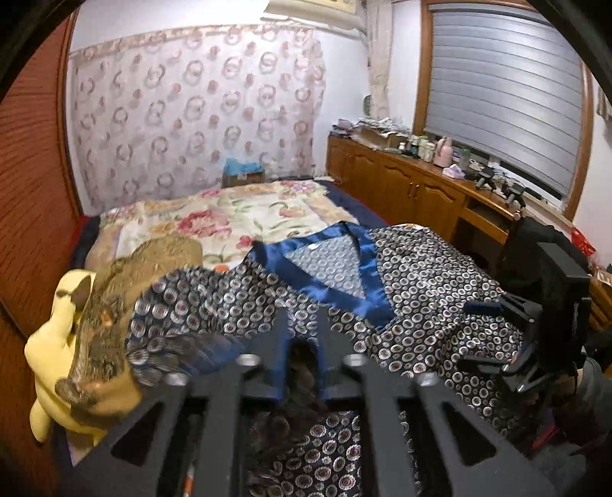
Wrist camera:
At what distance from the camera does the floral-quilted bed @ (x=230, y=218) appear? No need to be exact. Spell it out. Write n/a for anything that's not in the picture.
One hundred nine centimetres.
Work out whether the point at (x=504, y=224) or the point at (x=424, y=174) is the more distant one.
The point at (x=424, y=174).
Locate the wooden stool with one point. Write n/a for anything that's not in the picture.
n/a
